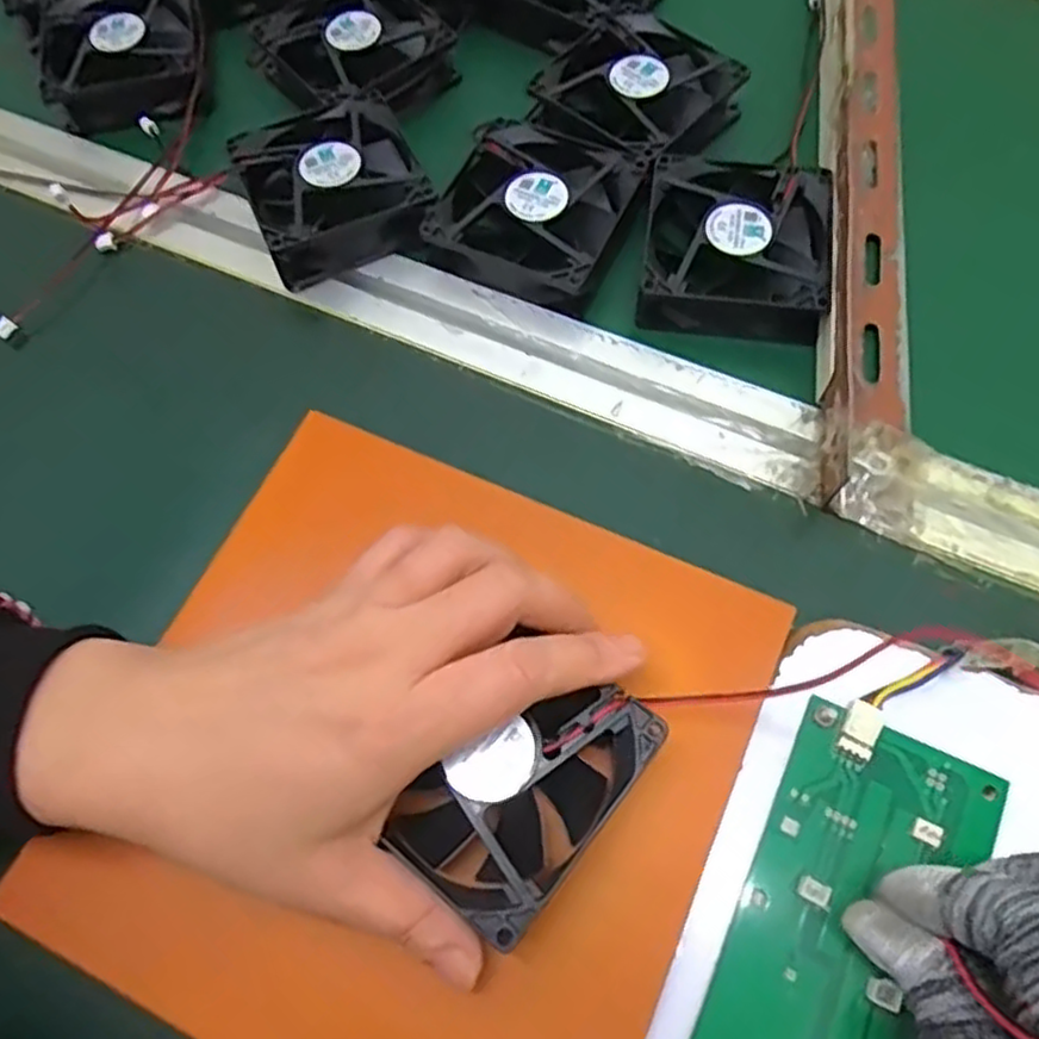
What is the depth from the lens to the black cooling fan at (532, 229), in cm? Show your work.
Edges: (449, 184), (622, 242)
Real span parallel to the image plane ≈ 8.5 cm
Span in the image = √((622 − 449)² + (242 − 184)²) = 182 px
Focal length ≈ 800 px
Distance from the camera = focal length × real span ÷ span in the image = 800 × 8.5 ÷ 182 = 37.4 cm
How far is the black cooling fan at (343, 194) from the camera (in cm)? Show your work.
Edges: (255, 219), (412, 152)
Real span parallel to the image plane ≈ 8.2 cm
Span in the image = √((412 − 255)² + (219 − 152)²) = 171 px
Distance from the camera = focal length × real span ÷ span in the image = 800 × 8.2 ÷ 171 = 38.4 cm
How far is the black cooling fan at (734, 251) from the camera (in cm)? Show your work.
Edges: (644, 253), (831, 253)
Real span parallel to the image plane ≈ 8.4 cm
Span in the image = 831 − 644 = 187 px
Distance from the camera = focal length × real span ÷ span in the image = 800 × 8.4 ÷ 187 = 35.9 cm
